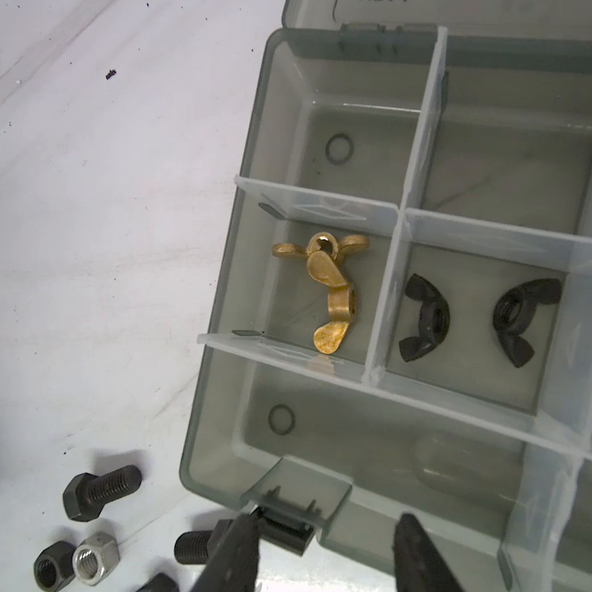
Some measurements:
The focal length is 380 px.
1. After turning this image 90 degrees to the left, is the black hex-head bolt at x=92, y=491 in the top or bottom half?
bottom
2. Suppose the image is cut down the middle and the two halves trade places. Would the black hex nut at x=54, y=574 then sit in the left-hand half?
no
